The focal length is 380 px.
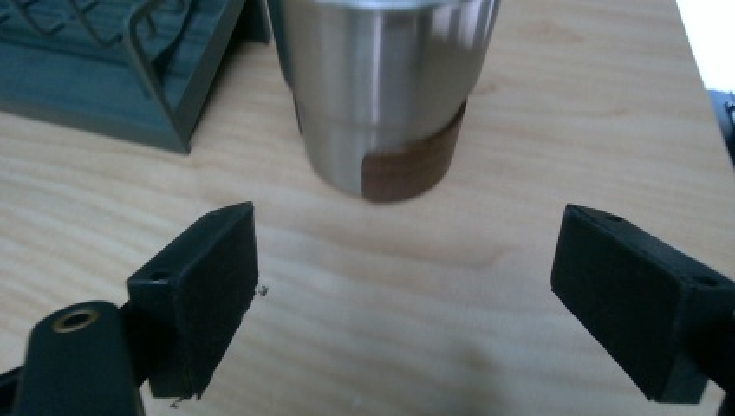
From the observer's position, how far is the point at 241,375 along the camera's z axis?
0.12 m

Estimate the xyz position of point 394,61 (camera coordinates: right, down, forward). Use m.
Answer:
(0.007, -0.039, 0.100)

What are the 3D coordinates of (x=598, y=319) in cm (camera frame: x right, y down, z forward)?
(4.8, 2.3, 7.7)

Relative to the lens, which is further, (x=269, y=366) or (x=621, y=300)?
(x=269, y=366)

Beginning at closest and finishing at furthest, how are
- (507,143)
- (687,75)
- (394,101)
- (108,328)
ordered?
(108,328)
(394,101)
(507,143)
(687,75)

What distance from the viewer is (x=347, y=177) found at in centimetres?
14.8

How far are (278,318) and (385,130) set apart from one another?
7.3cm

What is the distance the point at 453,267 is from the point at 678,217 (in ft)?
0.32

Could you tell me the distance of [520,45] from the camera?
22.1 cm

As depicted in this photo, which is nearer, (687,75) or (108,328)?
(108,328)

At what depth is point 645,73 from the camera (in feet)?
0.67

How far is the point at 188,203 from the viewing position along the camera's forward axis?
156 millimetres

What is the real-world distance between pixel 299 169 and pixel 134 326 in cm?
11.2

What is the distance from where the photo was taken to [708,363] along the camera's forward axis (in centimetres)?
6.1

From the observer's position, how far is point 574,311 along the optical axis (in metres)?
0.08

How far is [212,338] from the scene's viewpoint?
0.232ft

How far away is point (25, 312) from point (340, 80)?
134 mm

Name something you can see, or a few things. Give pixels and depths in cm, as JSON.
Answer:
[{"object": "silver cup", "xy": [377, 96], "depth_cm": 11.0}]
